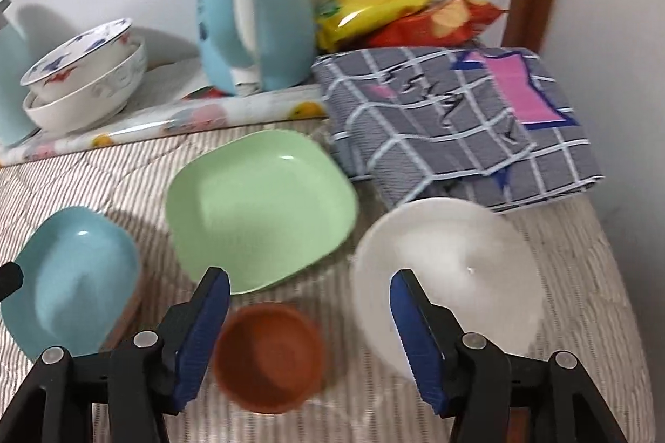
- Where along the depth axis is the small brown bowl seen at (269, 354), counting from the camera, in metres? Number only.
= 0.200
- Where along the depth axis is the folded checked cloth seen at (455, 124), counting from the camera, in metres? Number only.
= 0.279
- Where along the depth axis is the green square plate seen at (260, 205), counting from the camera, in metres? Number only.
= 0.285
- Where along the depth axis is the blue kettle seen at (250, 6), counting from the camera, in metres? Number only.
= 0.289
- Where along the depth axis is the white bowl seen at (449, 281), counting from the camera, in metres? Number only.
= 0.208
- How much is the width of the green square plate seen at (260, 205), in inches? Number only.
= 5.7
